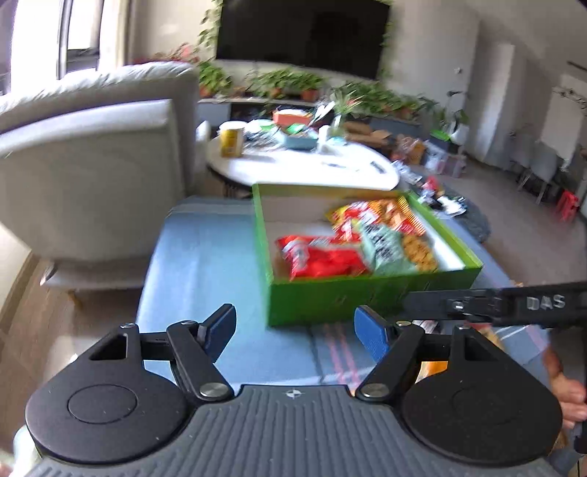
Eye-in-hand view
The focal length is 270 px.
Q: What distance separates the pale green bag at (389,250) from the camera?
A: 13.1 inches
Q: Is the white round table at (305,169) farther from the camera than the grey sofa at (92,176)?
A: Yes
Q: How far away from the viewer does the red snack bag at (323,257) sit?
A: 11.7 inches
Q: Tell me: the green box at (367,297) or the orange-red bag at (378,217), which is nearer the camera?
A: The green box
Q: I'm checking: the spot at pixel (163,311) further than 20 inches from the camera?
A: No
Q: The grey sofa at (92,176) from the white round table at (305,169), distance?
A: 26.3 inches
Q: Give me the depth of the spot at pixel (396,219).
A: 15.9 inches
Q: the camera and the spot at pixel (327,254) less than 8 inches apart?
A: No
